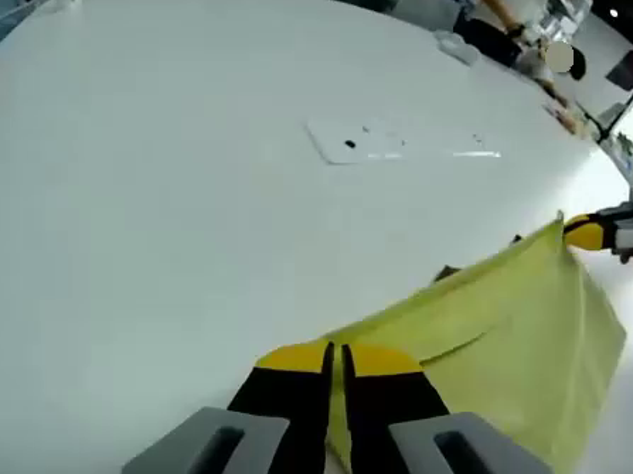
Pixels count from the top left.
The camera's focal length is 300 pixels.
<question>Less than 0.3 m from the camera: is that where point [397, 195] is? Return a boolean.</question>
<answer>True</answer>
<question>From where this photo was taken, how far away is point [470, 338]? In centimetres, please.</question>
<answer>Seen from the camera, point [470, 338] lies at a depth of 16.1 cm.</answer>
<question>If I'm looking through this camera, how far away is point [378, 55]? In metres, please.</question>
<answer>The z-distance from the camera to point [378, 55] is 0.427 m.</answer>
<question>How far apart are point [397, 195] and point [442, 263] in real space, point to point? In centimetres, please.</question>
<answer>Between point [397, 195] and point [442, 263], the distance is 6.6 cm.</answer>
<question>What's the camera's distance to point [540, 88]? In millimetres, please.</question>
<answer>Measured from the camera, point [540, 88] is 1205 mm away.</answer>
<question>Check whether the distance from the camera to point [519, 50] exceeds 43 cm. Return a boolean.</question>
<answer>True</answer>
